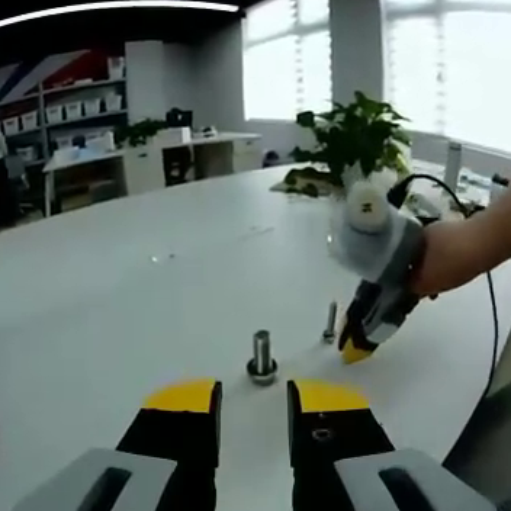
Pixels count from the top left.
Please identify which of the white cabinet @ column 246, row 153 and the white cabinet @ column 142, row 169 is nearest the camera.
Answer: the white cabinet @ column 142, row 169
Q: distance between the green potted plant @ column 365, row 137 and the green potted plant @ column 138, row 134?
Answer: about 295.1 cm
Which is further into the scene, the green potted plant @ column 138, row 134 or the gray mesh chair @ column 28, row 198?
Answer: the gray mesh chair
